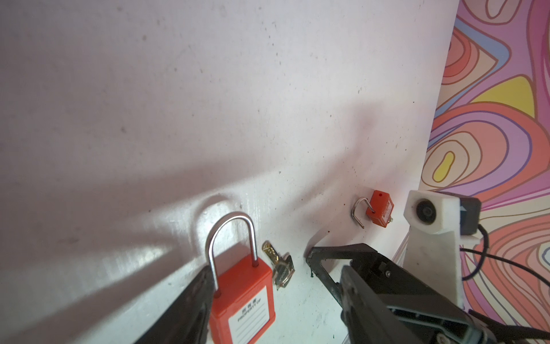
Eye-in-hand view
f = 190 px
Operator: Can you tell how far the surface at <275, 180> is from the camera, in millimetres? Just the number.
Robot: 134
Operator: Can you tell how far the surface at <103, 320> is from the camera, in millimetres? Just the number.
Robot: 80
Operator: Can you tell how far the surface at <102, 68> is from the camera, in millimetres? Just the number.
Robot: 64
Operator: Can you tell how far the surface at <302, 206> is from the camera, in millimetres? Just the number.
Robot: 165
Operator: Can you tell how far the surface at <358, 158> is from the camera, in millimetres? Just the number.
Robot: 227
